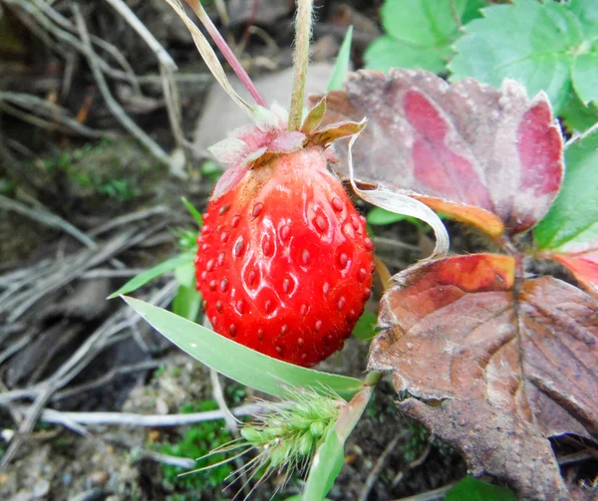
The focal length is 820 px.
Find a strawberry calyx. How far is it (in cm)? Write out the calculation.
Pixel: (275, 141)
Opposite edges: (217, 159), (365, 120)
Apparent size = sqrt((365 - 217)^2 + (159 - 120)^2) = 153 px
Physical size: about 2.2 cm
Depth = focal length * physical size / apparent size = 820 * 2.2 / 153 = 11.8 cm
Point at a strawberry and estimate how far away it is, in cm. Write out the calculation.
Pixel: (283, 244)
Opposite edges: (275, 115), (291, 362)
Apparent size = sqrt((291 - 275)^2 + (362 - 115)^2) = 248 px
Physical size: about 3.5 cm
Depth = focal length * physical size / apparent size = 820 * 3.5 / 248 = 11.6 cm
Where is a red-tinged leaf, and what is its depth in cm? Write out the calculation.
Pixel: (455, 144)
Opposite edges: (328, 97), (559, 184)
Apparent size = sqrt((559 - 328)^2 + (184 - 97)^2) = 247 px
Physical size: about 3.9 cm
Depth = focal length * physical size / apparent size = 820 * 3.9 / 247 = 12.9 cm
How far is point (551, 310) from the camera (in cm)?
11.7
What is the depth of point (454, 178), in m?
0.128
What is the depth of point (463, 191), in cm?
12.8
